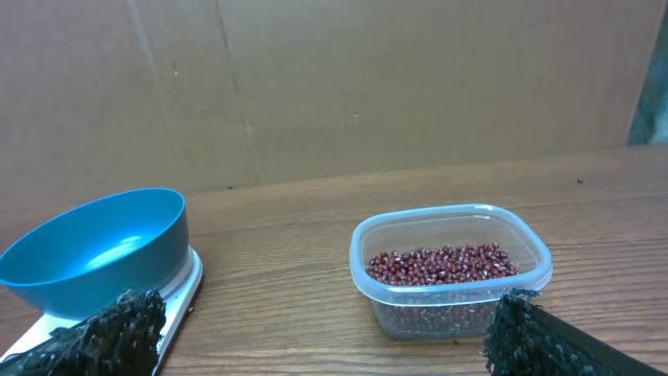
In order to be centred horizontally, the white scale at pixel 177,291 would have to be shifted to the right.
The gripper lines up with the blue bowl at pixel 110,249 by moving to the left.
